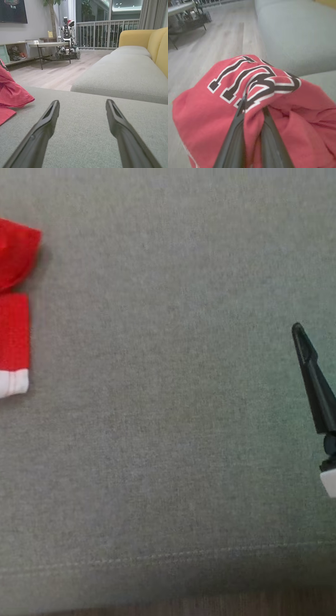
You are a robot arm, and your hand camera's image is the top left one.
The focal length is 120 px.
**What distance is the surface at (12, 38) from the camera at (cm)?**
246.5 cm

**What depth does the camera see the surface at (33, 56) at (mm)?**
2671 mm

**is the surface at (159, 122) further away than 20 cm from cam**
yes

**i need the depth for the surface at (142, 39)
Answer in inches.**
96.6 in

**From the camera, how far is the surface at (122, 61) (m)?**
1.028 m

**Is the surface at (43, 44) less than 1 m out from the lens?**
no

